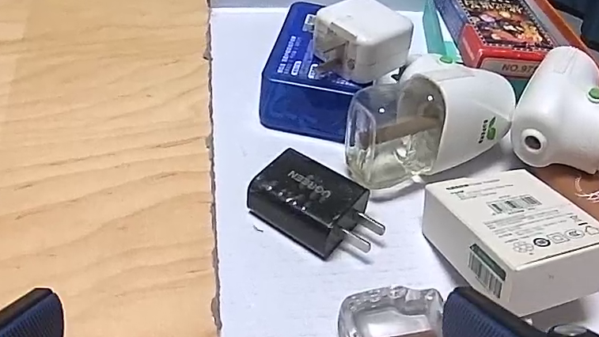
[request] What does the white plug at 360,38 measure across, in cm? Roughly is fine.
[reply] About 5 cm
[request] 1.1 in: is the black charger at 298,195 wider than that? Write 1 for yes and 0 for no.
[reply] 1
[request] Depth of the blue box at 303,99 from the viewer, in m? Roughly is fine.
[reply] About 0.31 m
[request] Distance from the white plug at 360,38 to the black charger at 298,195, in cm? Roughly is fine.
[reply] About 9 cm
